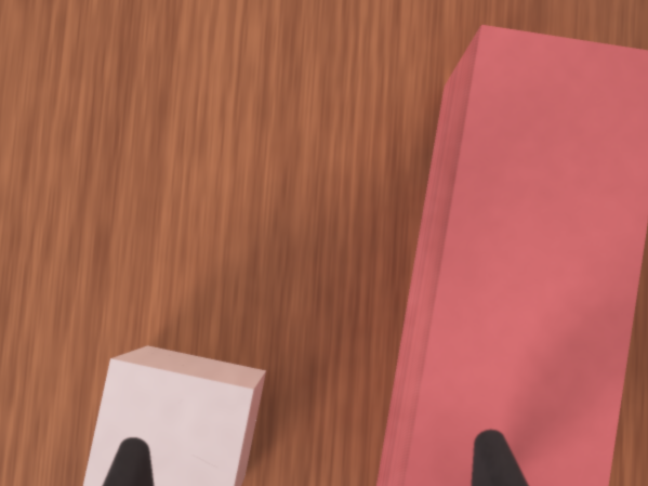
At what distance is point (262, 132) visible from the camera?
7.01 inches

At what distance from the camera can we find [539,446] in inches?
5.15

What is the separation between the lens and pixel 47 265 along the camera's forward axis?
0.577 feet

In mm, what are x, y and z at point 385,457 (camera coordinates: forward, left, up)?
(164, -16, -55)

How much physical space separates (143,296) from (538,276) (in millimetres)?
104

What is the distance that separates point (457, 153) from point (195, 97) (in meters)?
0.08

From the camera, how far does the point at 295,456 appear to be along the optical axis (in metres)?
0.17

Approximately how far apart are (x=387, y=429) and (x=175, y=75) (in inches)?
4.48

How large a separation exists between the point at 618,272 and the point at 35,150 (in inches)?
6.02

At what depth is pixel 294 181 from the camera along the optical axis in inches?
6.97

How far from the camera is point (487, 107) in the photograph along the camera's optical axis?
0.444 feet

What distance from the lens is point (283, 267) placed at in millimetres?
176

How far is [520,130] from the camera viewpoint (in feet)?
0.44

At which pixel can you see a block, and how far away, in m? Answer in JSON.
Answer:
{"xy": [179, 421], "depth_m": 0.143}

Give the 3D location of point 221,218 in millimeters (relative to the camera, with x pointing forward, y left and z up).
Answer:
(177, 29, 7)
